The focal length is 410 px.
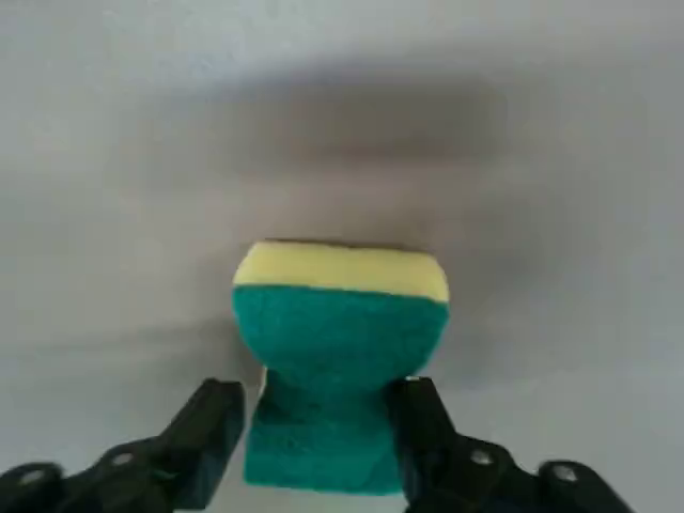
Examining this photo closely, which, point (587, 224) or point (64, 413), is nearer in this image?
point (587, 224)

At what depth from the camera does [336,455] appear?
0.516ft

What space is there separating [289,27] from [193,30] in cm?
2.7

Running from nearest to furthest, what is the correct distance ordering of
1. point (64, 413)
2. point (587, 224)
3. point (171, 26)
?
point (171, 26), point (587, 224), point (64, 413)

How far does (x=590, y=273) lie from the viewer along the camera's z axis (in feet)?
0.491

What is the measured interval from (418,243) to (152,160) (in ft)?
0.309

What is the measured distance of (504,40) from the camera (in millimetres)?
116

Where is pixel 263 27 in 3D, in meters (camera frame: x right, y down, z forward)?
(-0.023, -0.066, 0.116)

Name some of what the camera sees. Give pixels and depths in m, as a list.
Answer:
- sponge (340, 331): 0.129 m

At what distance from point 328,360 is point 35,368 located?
0.460ft

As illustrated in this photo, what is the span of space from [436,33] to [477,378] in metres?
0.133

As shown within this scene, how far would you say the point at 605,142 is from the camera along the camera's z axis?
0.420 ft

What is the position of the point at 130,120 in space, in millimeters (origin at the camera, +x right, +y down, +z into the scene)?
(-68, -45, 130)

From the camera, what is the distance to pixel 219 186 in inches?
5.48

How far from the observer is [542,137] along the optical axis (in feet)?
0.420

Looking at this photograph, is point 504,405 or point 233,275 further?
point 504,405

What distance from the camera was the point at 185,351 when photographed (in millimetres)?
173

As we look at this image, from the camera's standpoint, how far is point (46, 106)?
129 millimetres
